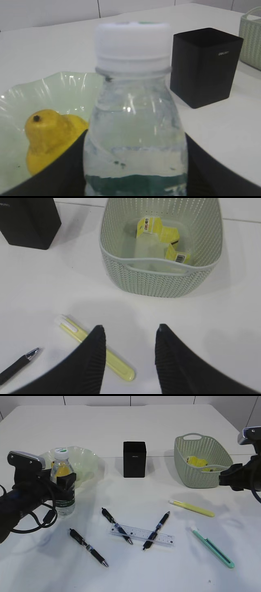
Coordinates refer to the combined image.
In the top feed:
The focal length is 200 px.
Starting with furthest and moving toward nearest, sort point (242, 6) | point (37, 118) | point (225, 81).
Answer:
point (242, 6) → point (225, 81) → point (37, 118)

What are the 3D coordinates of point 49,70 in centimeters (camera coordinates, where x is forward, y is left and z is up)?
(48.1, 19.4, 5.0)

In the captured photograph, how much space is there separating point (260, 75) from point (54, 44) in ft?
1.841

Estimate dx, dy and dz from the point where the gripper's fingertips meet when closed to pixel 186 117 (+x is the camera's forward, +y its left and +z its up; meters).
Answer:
(0.187, -0.083, -0.008)

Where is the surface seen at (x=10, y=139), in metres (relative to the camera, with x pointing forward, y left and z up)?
(0.266, 0.158, -0.064)

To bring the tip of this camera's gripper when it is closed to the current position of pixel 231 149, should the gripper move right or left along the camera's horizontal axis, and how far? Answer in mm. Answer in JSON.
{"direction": "right", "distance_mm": 122}

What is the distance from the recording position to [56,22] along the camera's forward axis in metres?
0.853

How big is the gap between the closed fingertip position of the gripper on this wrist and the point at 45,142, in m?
0.107

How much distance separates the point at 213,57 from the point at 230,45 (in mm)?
29

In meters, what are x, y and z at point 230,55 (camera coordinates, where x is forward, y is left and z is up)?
(0.294, -0.145, 0.052)

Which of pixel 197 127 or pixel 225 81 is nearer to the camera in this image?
pixel 197 127

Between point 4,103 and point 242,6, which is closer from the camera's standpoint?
point 4,103

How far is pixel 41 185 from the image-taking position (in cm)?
6.7

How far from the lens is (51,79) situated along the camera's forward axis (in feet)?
1.060

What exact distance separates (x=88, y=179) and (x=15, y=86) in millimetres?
255

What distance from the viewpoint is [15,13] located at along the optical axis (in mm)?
779

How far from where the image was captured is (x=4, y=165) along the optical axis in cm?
23.4

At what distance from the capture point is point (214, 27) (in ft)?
2.241

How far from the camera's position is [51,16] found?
83.3cm

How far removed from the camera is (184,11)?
2.973 ft

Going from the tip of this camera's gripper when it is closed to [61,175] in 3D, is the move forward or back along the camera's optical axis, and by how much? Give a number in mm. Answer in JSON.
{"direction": "back", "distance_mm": 47}

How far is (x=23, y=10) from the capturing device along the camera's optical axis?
0.785 m

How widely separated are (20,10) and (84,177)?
871 millimetres

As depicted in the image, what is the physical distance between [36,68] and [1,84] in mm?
87

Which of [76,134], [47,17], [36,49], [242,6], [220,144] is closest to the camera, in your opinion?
[76,134]
